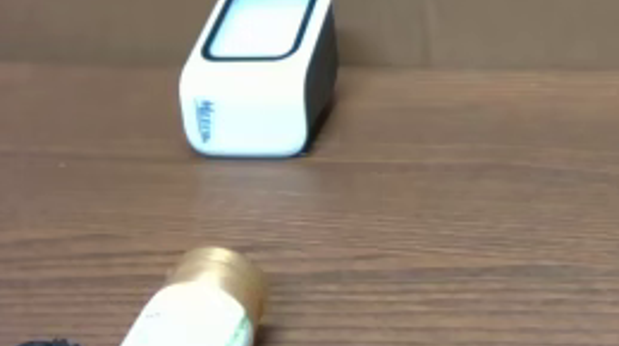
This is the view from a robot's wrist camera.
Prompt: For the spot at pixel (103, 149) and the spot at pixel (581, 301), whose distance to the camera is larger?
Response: The spot at pixel (103, 149).

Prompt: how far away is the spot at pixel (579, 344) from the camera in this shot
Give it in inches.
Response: Roughly 13.8in.

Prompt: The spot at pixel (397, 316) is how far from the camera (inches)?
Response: Roughly 15.3in.

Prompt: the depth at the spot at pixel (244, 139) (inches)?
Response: Roughly 21.7in.

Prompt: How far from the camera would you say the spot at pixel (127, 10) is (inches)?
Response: Roughly 29.5in.

